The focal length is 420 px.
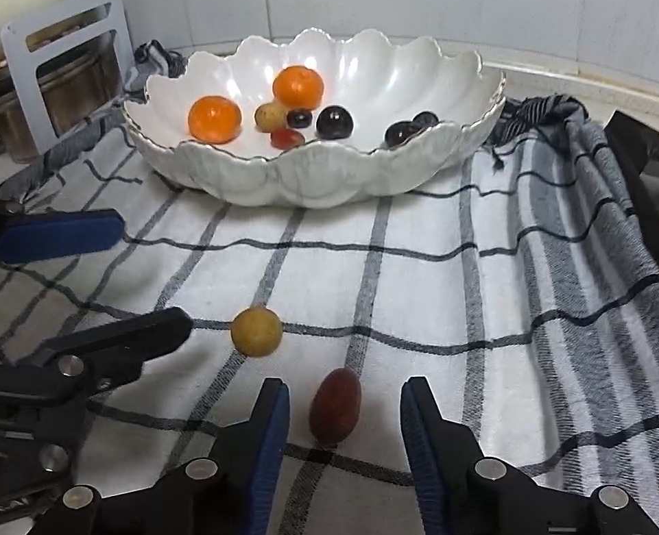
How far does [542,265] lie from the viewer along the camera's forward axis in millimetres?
193

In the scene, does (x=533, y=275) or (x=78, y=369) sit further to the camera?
(x=533, y=275)

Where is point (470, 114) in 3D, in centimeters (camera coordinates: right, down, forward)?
(10.4, -11.4, 28.6)

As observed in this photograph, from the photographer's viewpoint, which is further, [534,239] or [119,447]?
[534,239]

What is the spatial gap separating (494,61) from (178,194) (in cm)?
33.7

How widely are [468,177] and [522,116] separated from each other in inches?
4.02

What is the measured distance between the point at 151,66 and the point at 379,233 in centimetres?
37.3

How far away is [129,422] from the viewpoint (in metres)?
0.163

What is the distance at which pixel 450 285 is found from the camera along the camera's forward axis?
8.23 inches

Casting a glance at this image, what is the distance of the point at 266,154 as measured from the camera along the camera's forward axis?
1.024 ft

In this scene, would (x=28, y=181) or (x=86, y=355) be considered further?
(x=28, y=181)

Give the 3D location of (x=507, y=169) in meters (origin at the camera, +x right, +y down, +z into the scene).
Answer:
(0.134, -0.074, 0.293)

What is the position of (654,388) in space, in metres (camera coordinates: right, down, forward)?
(0.133, 0.050, 0.131)

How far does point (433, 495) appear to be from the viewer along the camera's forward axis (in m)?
0.078

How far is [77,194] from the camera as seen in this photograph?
31.2 centimetres

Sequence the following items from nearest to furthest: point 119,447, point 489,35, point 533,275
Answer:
point 119,447 → point 533,275 → point 489,35

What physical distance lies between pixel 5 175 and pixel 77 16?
0.208 metres

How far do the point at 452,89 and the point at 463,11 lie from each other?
11.6cm

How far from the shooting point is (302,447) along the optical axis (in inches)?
6.01

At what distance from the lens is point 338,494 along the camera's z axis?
13.7 centimetres

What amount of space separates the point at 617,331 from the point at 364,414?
119mm

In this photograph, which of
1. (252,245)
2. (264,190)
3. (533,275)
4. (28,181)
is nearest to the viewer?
(533,275)

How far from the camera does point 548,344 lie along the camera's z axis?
0.164 meters
